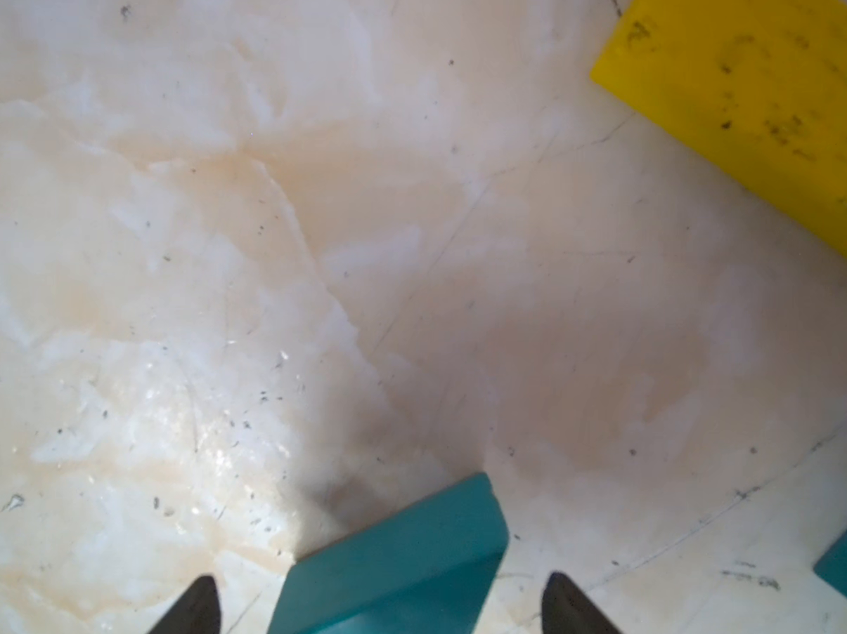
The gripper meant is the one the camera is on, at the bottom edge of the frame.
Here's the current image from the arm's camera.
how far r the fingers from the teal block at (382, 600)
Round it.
Roughly 1 cm.
